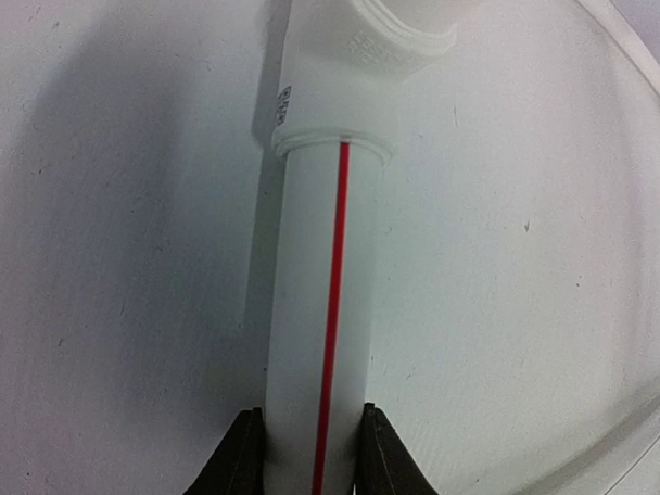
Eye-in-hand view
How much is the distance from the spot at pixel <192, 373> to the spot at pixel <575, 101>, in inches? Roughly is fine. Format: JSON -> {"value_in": 10}
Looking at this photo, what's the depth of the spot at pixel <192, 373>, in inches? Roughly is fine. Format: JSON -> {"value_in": 4}
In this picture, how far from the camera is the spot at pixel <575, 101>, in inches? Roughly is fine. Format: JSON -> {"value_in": 8}
